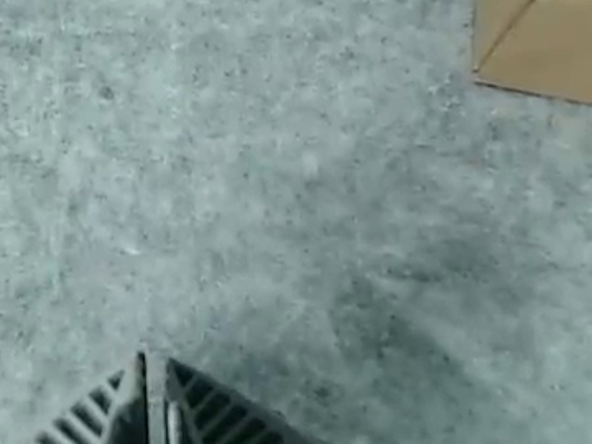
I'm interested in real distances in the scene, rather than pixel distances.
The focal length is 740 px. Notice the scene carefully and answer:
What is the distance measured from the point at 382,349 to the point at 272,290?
0.03 m

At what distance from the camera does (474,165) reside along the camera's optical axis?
188mm

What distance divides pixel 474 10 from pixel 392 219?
0.07 metres

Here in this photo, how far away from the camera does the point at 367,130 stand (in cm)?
18.9

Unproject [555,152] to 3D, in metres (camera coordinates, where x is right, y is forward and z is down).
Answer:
(0.063, 0.192, -0.017)

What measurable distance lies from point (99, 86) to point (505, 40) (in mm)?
98

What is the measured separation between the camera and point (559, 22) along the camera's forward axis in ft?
0.58

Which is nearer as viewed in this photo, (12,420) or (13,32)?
(12,420)

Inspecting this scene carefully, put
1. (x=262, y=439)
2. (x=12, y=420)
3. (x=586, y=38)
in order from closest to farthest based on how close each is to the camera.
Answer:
(x=262, y=439) → (x=12, y=420) → (x=586, y=38)

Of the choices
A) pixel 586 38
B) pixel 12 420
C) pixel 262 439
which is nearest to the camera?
pixel 262 439

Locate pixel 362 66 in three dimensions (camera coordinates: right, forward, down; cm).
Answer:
(1.7, 19.8, -3.9)

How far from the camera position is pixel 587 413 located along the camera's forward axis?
0.16 m

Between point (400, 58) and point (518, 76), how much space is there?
0.096 ft

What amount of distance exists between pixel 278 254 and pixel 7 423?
0.229 feet

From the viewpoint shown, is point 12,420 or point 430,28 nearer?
point 12,420

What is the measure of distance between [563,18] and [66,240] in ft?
0.40

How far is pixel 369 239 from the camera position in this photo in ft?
0.58

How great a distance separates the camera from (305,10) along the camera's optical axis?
7.99 inches

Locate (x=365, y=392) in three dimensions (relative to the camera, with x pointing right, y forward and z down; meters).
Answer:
(0.015, 0.159, 0.037)

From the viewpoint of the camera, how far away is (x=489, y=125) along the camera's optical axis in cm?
19.4

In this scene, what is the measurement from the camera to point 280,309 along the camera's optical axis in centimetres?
16.5

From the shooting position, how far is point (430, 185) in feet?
0.60

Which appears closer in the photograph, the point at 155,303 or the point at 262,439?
the point at 262,439
